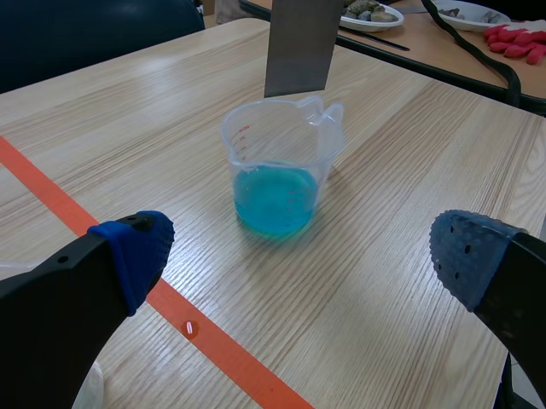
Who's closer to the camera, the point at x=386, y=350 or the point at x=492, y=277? point at x=492, y=277
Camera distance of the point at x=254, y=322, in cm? 24.1
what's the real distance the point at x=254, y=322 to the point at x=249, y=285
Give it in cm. 3.0
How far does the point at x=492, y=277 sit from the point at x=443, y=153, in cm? 36.0
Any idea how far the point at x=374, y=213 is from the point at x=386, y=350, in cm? 13.4
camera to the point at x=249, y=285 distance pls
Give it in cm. 26.1
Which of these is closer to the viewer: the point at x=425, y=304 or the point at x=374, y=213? point at x=425, y=304
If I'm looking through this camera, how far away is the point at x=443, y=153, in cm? 40.1
